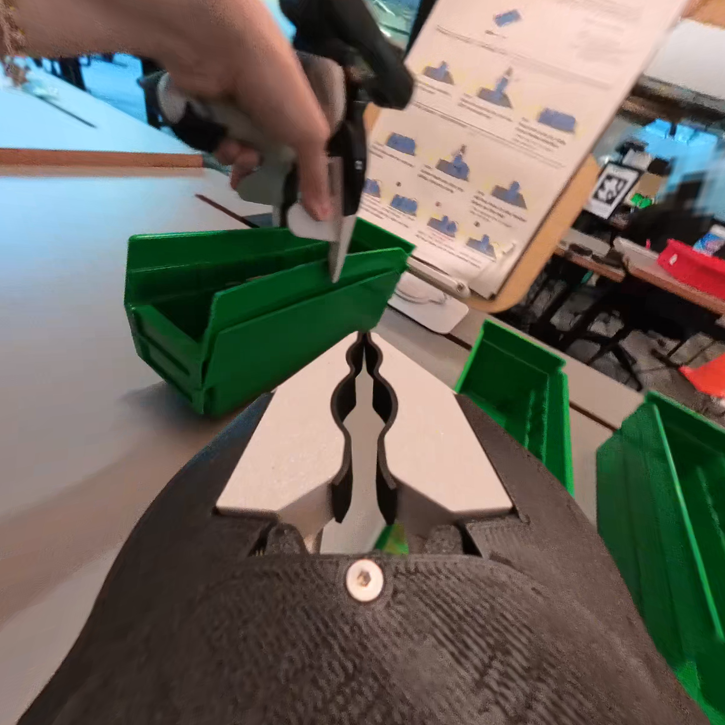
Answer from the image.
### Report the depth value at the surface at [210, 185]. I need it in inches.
Its depth is about 29.2 in.

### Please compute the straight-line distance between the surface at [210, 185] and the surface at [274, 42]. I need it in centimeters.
approx 71.5 cm

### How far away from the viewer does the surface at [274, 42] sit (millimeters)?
Depth: 154 mm.

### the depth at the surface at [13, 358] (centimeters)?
Maybe 28.0 cm.

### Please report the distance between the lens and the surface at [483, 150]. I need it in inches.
Roughly 16.9 in.

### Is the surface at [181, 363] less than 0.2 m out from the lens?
No.

